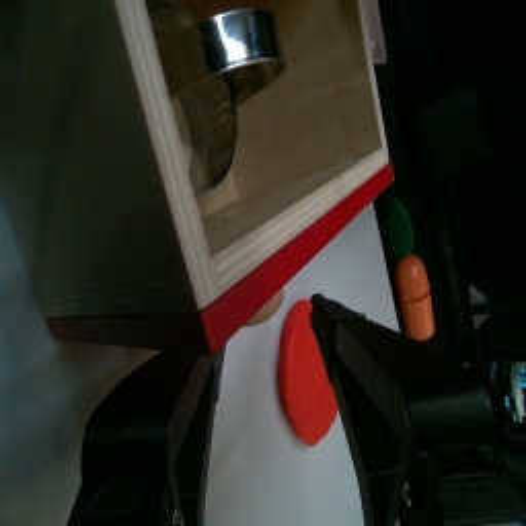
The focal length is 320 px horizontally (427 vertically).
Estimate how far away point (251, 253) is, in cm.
6.3
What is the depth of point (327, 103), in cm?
12.0
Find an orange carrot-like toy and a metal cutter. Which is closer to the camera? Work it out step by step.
Orange carrot-like toy: pixel (416, 290), depth ≈ 33.2 cm
Metal cutter: pixel (245, 40), depth ≈ 9.6 cm
Comparison: 9.6 < 33.2
Answer: metal cutter
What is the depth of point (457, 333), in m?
0.544
